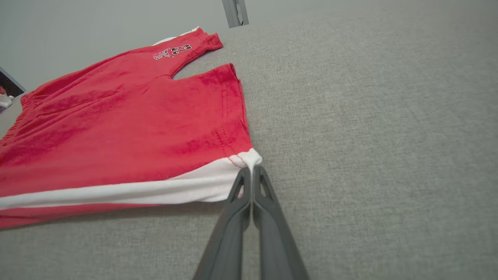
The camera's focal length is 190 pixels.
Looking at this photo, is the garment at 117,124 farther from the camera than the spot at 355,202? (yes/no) Yes.
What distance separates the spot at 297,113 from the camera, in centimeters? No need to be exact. It's about 16 cm away.
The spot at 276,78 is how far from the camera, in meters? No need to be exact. Estimated at 0.19 m.
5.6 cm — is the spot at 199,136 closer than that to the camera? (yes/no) No.
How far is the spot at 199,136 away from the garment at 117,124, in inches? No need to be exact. Around 4 in.
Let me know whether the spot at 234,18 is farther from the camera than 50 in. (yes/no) No.
